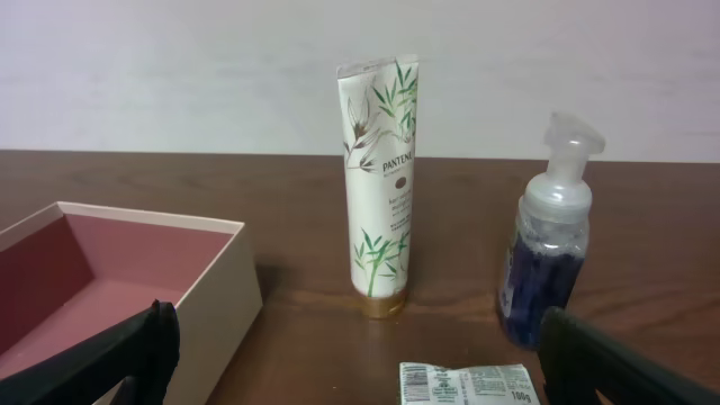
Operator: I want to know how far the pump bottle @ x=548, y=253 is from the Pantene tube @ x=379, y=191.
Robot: 12.0 centimeters.
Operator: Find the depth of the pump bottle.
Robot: 24.2 centimeters.
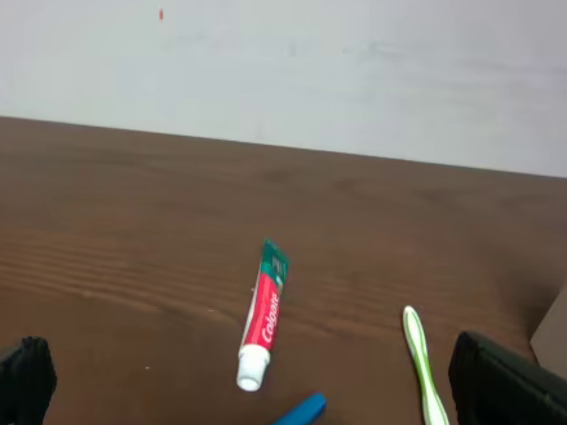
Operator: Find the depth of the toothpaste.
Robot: 30.5 centimeters.
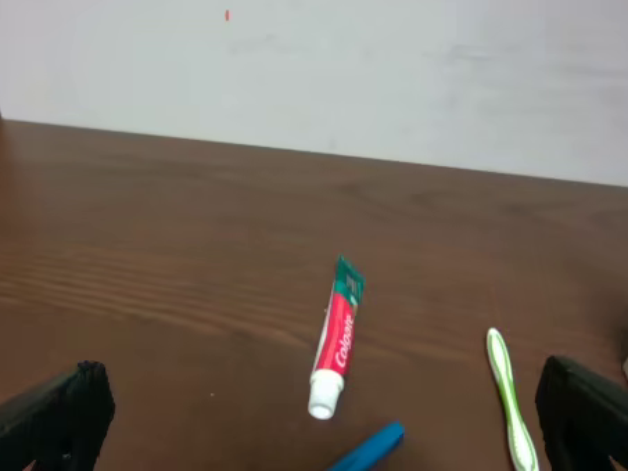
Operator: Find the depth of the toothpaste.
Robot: 30.5 centimeters.
